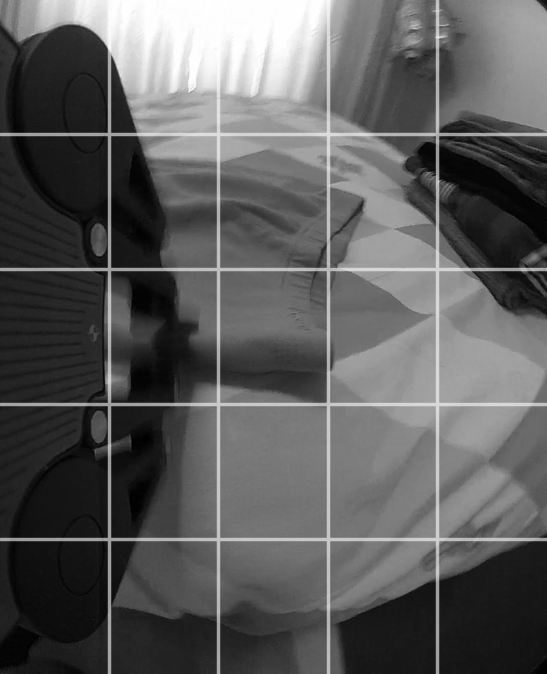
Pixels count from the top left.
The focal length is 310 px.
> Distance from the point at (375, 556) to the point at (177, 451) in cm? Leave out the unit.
11.6
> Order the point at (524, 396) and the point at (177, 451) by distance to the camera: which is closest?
point at (177, 451)
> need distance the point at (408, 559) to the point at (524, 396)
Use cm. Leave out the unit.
15.6
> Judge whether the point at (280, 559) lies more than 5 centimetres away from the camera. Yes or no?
yes
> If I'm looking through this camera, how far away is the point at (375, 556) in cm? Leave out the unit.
12.5
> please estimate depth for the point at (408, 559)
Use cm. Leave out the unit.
12.8
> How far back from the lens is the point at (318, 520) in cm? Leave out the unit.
12.7
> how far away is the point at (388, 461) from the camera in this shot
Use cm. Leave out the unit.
15.0
